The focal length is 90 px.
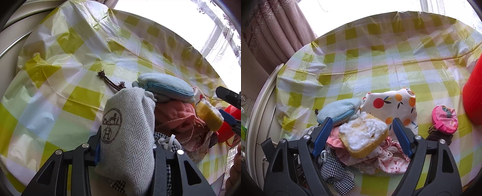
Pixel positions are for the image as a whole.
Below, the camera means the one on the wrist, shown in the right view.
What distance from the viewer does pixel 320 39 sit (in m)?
0.404

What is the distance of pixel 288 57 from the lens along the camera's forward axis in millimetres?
308

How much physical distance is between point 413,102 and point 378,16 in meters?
0.388

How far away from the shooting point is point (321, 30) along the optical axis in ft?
1.351

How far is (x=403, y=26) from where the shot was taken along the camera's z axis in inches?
11.59

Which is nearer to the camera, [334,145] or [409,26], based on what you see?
[334,145]

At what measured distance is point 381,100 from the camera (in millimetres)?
158

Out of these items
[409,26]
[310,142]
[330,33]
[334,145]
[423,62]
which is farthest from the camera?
[330,33]

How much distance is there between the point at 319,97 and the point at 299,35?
0.341 metres

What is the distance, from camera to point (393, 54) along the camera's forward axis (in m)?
0.322

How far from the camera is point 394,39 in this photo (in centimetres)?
33.4

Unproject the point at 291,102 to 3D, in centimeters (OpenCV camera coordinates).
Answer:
(-27.4, 3.3, 27.8)

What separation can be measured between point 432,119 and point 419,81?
0.122 meters

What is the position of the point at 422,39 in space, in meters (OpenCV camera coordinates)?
(0.250, -0.226, 0.276)

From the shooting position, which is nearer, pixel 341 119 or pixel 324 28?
pixel 341 119

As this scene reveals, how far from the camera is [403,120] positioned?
15.0 cm

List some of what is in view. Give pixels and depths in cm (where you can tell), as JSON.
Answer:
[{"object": "light blue zip pouch", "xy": [338, 110], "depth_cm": 16.7}, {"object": "red jug", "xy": [472, 96]}, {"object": "floral cloth", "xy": [388, 161], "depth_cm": 11.2}, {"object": "pink round coin purse", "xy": [444, 119]}, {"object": "checked cloth", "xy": [336, 173]}, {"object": "white fruit-print pouch", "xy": [393, 105], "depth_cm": 15.3}]
